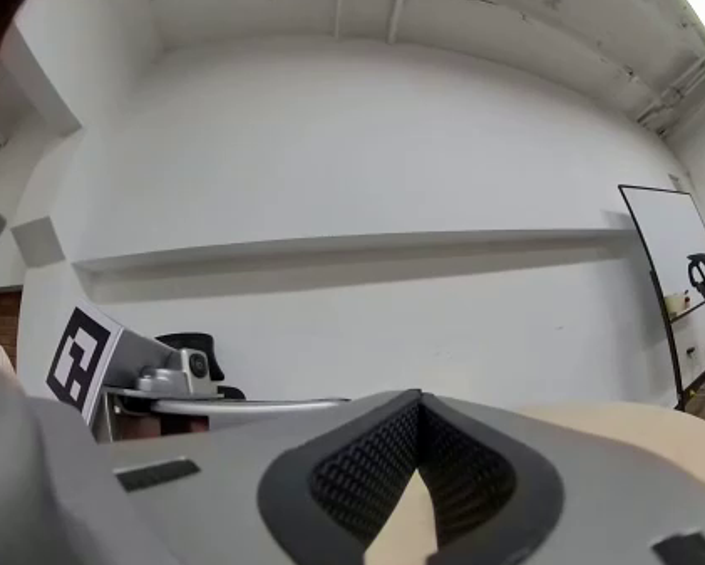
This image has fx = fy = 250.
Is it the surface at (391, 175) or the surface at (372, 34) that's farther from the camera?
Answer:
Looks like the surface at (372, 34).
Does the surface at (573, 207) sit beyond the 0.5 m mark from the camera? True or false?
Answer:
true
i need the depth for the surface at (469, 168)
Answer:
1.038 m, roughly.
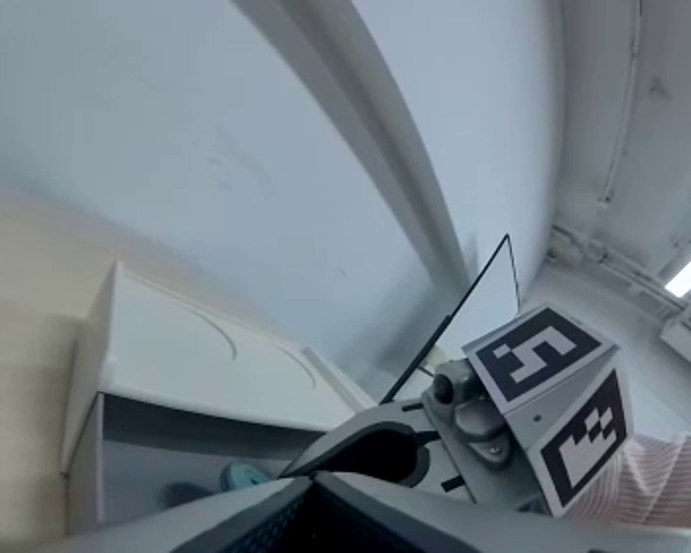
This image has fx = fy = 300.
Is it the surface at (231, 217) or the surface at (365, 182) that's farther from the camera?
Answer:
Looks like the surface at (365, 182).
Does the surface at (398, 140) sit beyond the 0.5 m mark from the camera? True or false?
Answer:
true
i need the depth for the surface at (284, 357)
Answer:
0.313 m, roughly.
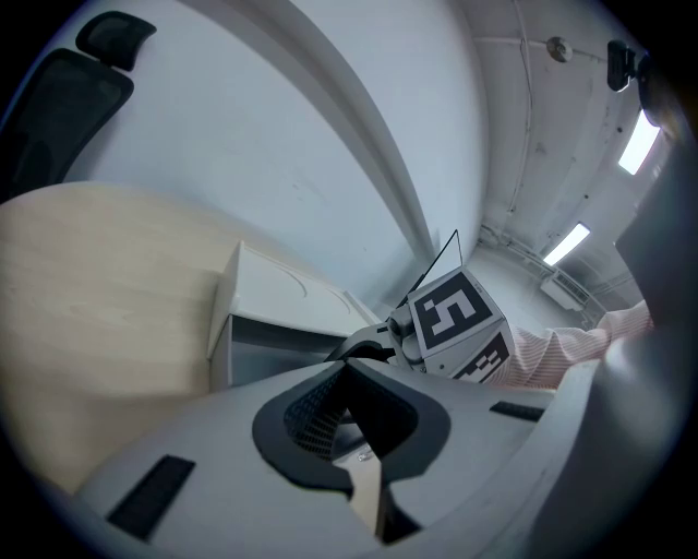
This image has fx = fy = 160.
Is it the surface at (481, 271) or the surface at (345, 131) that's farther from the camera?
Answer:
Looks like the surface at (481, 271).
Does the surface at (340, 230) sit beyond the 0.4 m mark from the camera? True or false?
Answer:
true
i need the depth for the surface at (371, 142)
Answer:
0.749 m, roughly.
